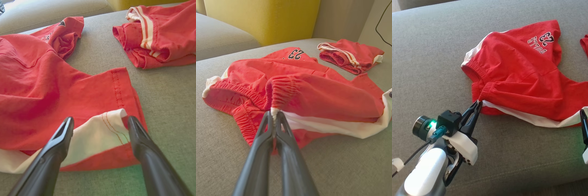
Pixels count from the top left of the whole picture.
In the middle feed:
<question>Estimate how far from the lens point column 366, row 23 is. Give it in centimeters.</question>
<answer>Looks like 80.1 cm.</answer>
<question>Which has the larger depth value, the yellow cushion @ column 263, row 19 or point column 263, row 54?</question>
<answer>The more distant is the yellow cushion @ column 263, row 19.</answer>
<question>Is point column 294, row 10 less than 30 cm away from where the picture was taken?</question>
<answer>No</answer>
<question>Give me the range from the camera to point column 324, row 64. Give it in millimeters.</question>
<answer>The depth is 376 mm.</answer>
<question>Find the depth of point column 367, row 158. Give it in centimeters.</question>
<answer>Point column 367, row 158 sits about 20.1 cm away.</answer>
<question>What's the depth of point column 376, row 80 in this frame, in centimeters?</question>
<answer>About 36.9 cm from the camera.</answer>
